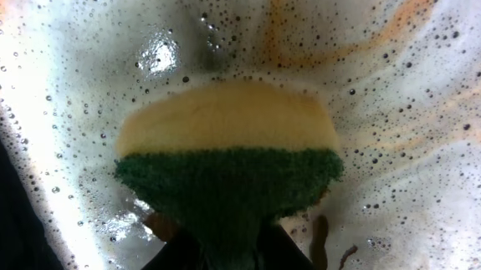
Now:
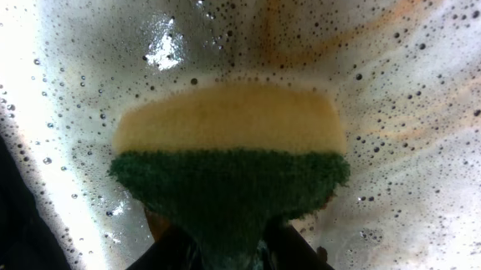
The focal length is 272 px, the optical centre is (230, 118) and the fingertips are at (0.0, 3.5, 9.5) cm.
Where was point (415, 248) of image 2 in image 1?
[416, 262]
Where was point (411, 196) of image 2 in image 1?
[415, 203]
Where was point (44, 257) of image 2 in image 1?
out of view
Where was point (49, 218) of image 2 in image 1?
[56, 245]
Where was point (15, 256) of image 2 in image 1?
out of view
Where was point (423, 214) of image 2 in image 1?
[427, 223]
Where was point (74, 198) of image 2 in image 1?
[80, 225]
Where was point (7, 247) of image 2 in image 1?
out of view
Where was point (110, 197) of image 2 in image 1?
[113, 223]
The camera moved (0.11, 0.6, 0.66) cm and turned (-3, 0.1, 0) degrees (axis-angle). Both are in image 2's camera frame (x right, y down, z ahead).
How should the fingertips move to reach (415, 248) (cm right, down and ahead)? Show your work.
Match in image 1: (416, 262)
Lens distortion: small
With the camera's turn undone = (416, 262) rotated by (3, -0.1, 0) degrees = (411, 244)
Disparity in x = 411 − 415 = -4 px, too small to triangulate
Estimated depth ≈ 9.1 cm
Right of the camera = (x − centre x) × depth / focal length = (415 − 230) × 9.1 / 272 = 6.2 cm
Down from the camera = (y − centre y) × depth / focal length = (248 − 118) × 9.1 / 272 = 4.3 cm
Offset = (right, down, depth) − fingertips = (6.2, 4.3, 9.1) − (0.0, 3.5, 9.5) = (6.2, 0.8, -0.4) cm
Between the fingers? no
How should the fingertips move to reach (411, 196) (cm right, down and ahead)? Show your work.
Match in image 1: (415, 203)
Lens distortion: small
With the camera's turn undone = (415, 203) rotated by (3, -0.1, 0) degrees = (412, 188)
Disparity in y = 188 − 196 = -8 px, too small to triangulate
Estimated depth ≈ 8.3 cm
Right of the camera = (x − centre x) × depth / focal length = (411 − 230) × 8.3 / 272 = 5.5 cm
Down from the camera = (y − centre y) × depth / focal length = (196 − 118) × 8.3 / 272 = 2.4 cm
Offset = (right, down, depth) − fingertips = (5.5, 2.4, 8.3) − (0.0, 3.5, 9.5) = (5.5, -1.1, -1.2) cm
Between the fingers? no
